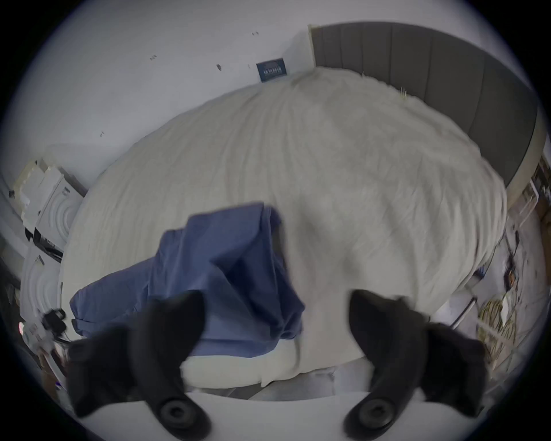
Query: Estimate the distance between the camera and the spot at 378,148. In inches, please.
Result: 9.4
Query: Estimate the distance between the camera and the spot at 191,95. In inches, please.
Result: 29.3
Query: Estimate the distance between the camera and the spot at 348,98. In inches, please.
Result: 13.5
Query: Estimate the distance between the camera and the spot at 137,240. In inches, please.
Result: 10.2
Query: Estimate the distance between the camera and the spot at 309,316. In inches, please.
Result: 5.9
Query: Estimate the distance between the camera and the spot at 376,111. In inches, please.
Result: 11.5
Query: I'd like the distance from the camera to the spot at 328,145. In inches, please.
Result: 10.5
Query: How far would I have to move to get from the spot at 191,95 to the spot at 309,316 in a straight line? In inches, please.
Result: 47.9
